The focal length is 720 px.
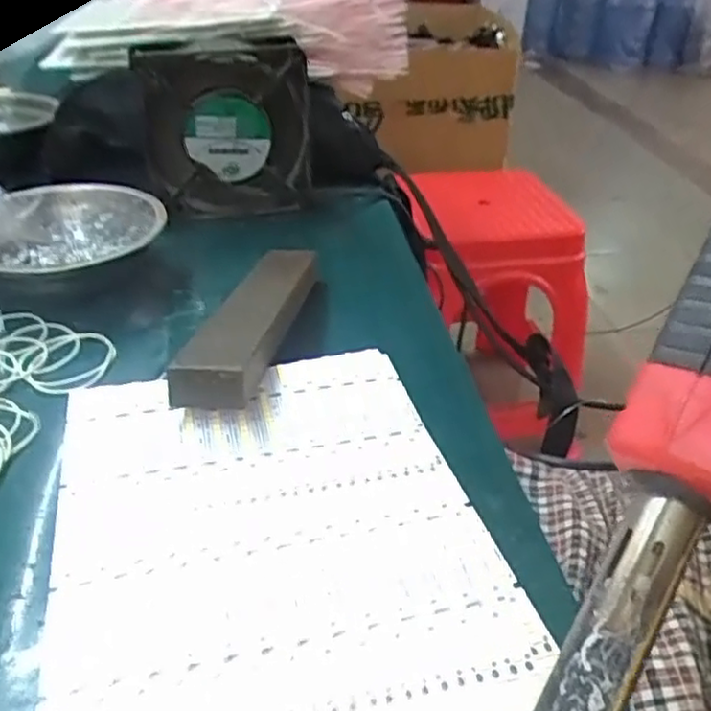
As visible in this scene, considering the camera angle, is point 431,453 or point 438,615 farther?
point 431,453

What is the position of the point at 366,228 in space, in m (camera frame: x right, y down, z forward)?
(0.008, -0.098, 0.552)

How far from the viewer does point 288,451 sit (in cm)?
28.9

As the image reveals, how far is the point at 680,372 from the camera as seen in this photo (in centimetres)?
14.6

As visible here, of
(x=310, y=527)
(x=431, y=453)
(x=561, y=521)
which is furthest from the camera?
(x=561, y=521)

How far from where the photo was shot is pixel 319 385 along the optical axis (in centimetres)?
32.4

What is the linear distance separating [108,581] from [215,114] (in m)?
0.35

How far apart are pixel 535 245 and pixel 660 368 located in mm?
1012

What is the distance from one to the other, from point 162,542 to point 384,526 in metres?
0.08

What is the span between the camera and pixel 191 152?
19.76 inches

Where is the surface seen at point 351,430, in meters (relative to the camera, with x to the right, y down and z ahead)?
(-0.002, 0.031, 0.300)

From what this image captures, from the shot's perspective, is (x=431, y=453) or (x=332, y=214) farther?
(x=332, y=214)

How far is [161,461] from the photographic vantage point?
28.3 cm

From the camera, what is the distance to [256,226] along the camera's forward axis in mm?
529

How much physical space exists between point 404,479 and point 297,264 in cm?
19.0

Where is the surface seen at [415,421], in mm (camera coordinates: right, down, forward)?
(26, 28, 306)

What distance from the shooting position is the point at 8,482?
0.31m

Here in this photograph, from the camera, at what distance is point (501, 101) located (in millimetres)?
1625

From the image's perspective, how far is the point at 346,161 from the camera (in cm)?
57.5

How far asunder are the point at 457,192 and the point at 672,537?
114.2 centimetres

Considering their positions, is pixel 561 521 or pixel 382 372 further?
pixel 561 521

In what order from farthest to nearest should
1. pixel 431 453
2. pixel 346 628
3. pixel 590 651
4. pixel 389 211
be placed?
pixel 389 211 > pixel 431 453 > pixel 346 628 > pixel 590 651

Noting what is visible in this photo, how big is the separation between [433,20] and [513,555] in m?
1.72
